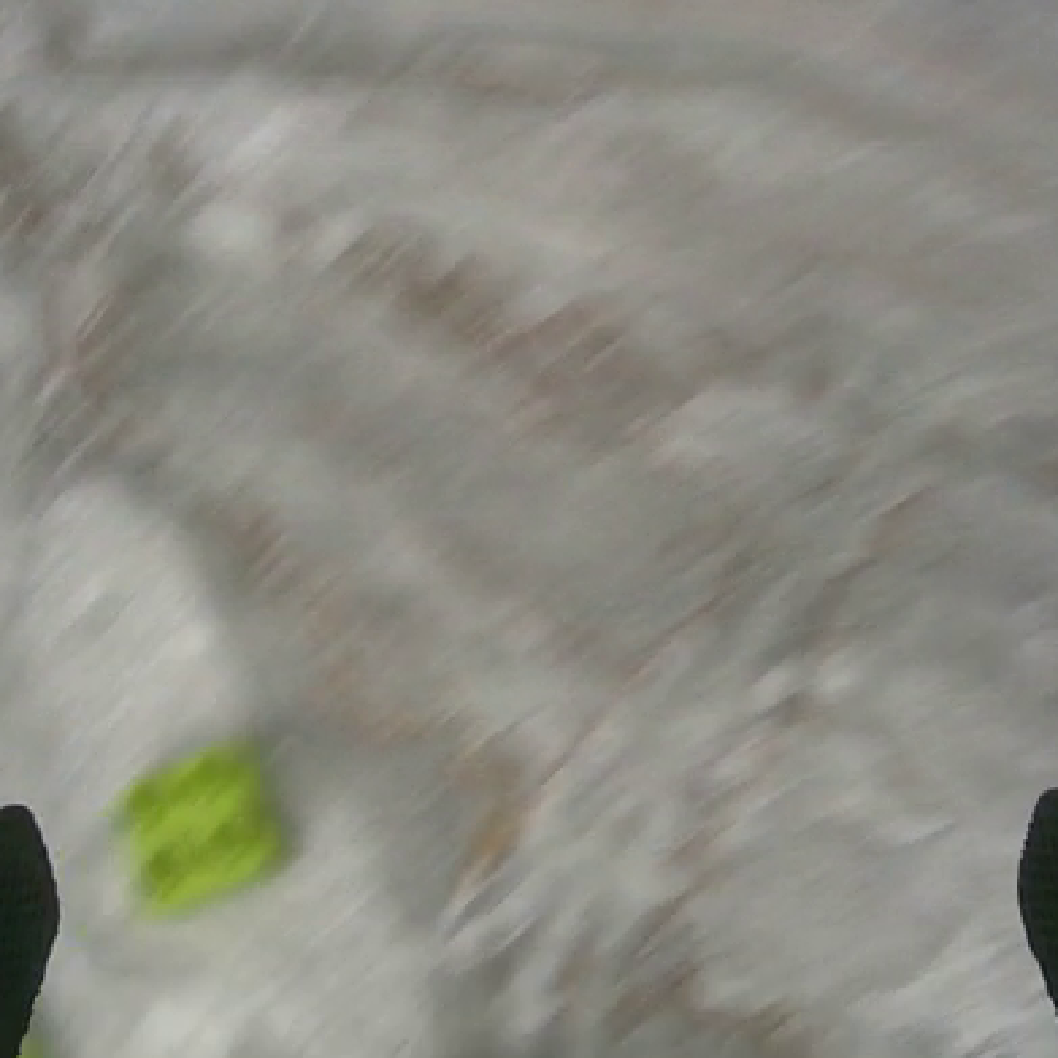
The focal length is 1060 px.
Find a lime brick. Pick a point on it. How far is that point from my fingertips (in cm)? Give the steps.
Where the fingertips would meet: at (535, 850), depth ≈ 9.3 cm
Lime brick: at (204, 823), depth ≈ 24.7 cm
Forward = object depth − fingertip depth = 24.7 − 9.3 = 15.4 cm
Right of the fingertips ≈ -7.6 cm
Down from the fingertips ≈ 5.2 cm
Straight-line distance = √(forward² + right² + down²) = √(15.4² + (-7.6)² + 5.2²) = 17.9 cm
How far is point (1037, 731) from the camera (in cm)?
25.8
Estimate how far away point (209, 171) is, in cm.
36.0
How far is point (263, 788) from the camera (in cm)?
27.0
